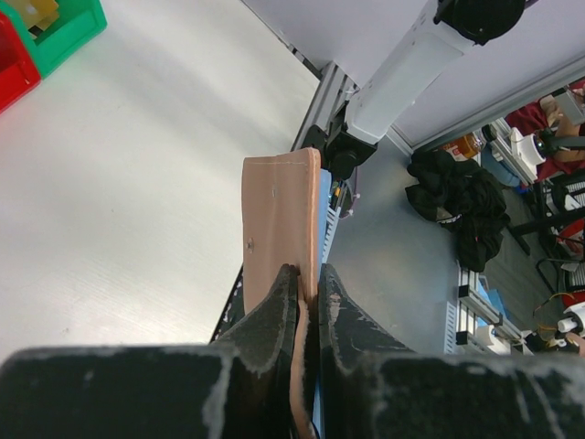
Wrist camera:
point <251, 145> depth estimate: 62.2 cm
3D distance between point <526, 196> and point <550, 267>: 79.4 cm
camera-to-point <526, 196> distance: 413.5 cm
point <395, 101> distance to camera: 49.7 cm
